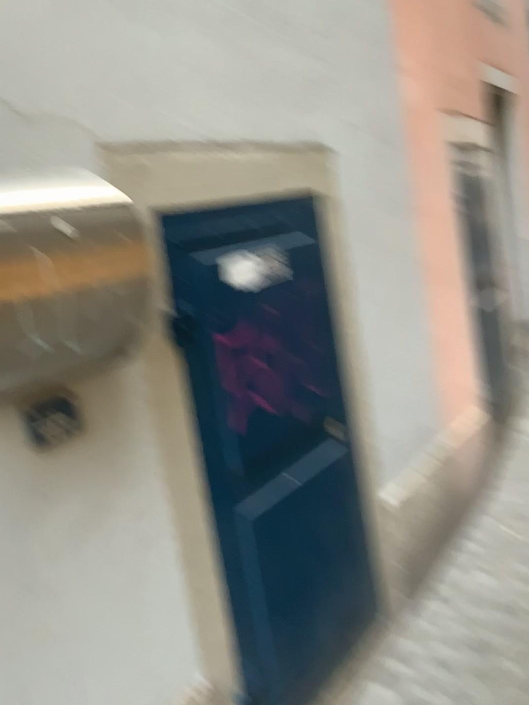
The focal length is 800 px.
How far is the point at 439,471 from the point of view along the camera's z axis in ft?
9.14

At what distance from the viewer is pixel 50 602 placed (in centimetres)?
130

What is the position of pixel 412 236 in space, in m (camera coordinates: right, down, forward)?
(0.50, -0.39, 2.72)

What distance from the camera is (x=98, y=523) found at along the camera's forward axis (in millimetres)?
1404

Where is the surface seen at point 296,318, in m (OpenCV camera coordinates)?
(0.08, -0.09, 2.01)

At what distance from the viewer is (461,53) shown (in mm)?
3373

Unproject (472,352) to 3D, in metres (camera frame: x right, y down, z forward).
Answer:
(0.83, 0.00, 3.21)

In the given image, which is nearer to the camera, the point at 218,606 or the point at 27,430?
the point at 27,430

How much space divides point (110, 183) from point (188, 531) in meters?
0.70

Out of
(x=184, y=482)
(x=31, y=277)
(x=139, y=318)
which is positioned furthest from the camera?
(x=184, y=482)

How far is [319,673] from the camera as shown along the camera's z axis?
2.01 m

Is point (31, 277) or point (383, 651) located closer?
point (31, 277)

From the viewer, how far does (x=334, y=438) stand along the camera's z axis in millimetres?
2150

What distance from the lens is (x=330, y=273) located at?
2.19 m

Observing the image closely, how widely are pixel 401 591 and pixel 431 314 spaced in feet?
3.11

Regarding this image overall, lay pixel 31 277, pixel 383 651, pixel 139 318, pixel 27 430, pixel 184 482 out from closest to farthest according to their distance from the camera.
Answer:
pixel 31 277 → pixel 27 430 → pixel 139 318 → pixel 184 482 → pixel 383 651

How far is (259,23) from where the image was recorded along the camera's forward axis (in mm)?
1955

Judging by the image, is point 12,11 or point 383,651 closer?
point 12,11

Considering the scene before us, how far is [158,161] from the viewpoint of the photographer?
1607mm

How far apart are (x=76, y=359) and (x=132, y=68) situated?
2.04 feet

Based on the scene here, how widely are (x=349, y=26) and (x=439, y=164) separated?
74 cm

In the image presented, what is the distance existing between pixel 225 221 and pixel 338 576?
99 centimetres

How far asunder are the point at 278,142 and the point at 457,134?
1.44m
